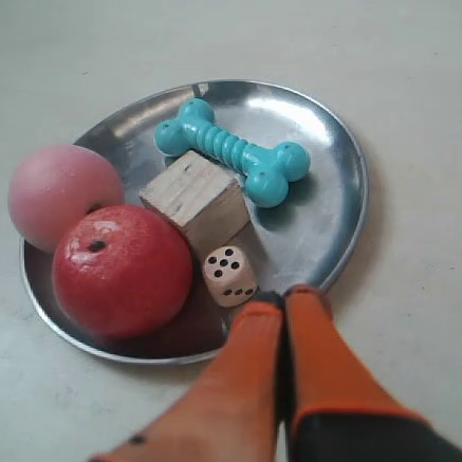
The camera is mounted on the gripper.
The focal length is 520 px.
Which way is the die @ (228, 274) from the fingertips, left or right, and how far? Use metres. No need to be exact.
It comes to 0.03 metres to the left.
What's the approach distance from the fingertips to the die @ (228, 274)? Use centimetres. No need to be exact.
Around 18 centimetres forward.
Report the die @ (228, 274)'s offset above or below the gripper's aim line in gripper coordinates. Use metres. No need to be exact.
It's 0.09 metres down in the gripper's frame.
